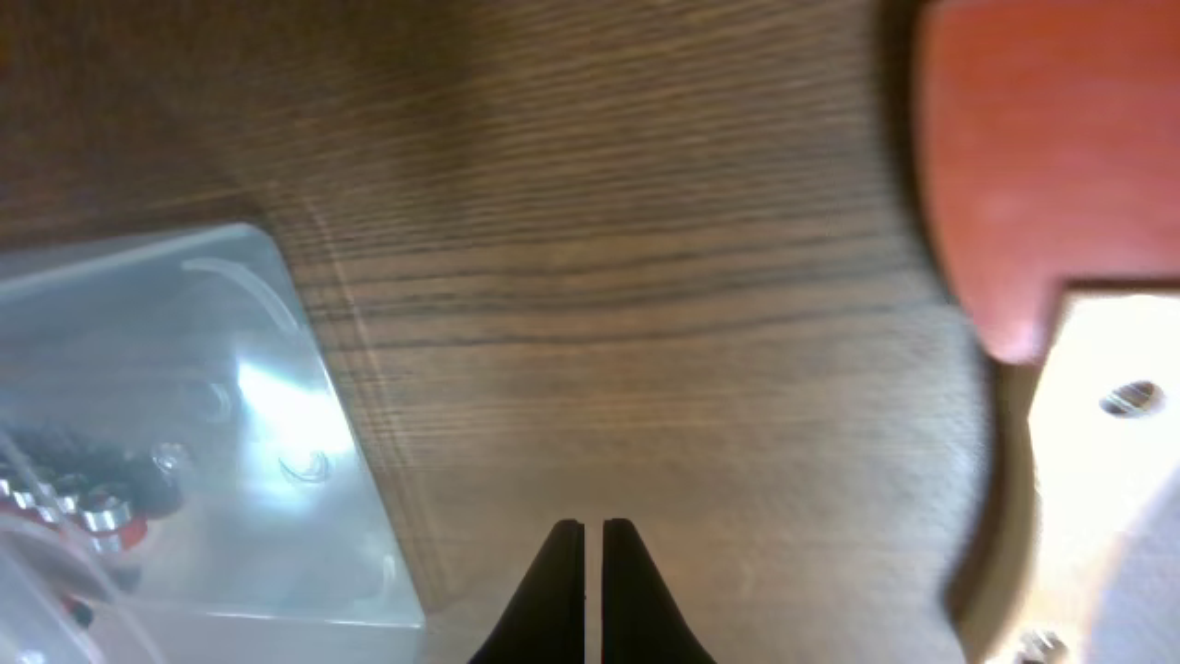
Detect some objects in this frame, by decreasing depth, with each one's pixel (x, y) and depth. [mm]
1. small metal part: [69, 489], 244 mm
2. small metal part: [107, 508], 244 mm
3. clear plastic container: [185, 476], 226 mm
4. small metal part: [1140, 397], 125 mm
5. red and white spatula: [1050, 130], 109 mm

